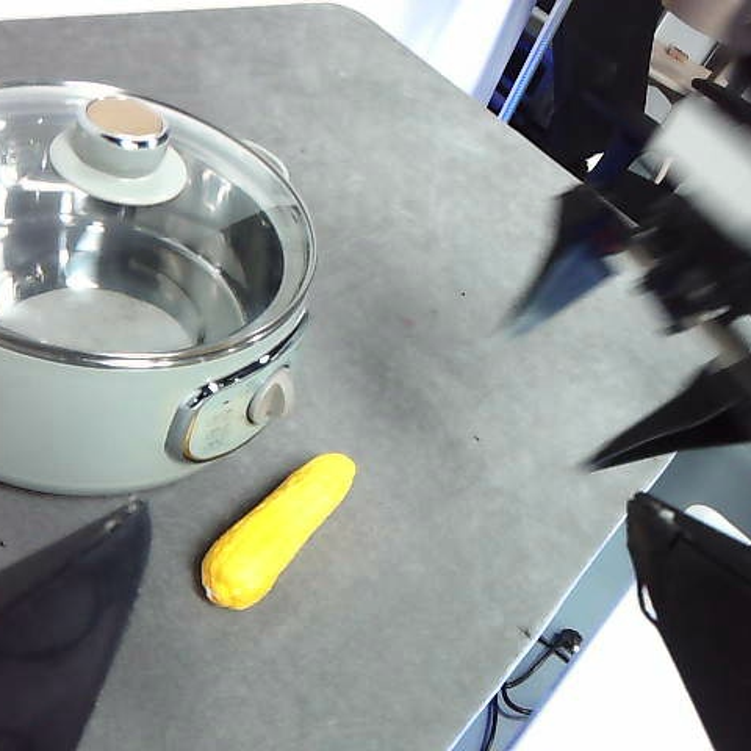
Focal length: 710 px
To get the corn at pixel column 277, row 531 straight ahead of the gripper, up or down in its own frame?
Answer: down
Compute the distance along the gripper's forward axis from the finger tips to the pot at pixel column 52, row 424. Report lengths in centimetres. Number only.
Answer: 21.3
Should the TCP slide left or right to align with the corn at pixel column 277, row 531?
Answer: left
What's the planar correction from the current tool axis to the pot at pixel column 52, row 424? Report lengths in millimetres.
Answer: left by 170, down by 77
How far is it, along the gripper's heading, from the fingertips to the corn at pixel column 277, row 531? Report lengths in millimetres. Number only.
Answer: 255
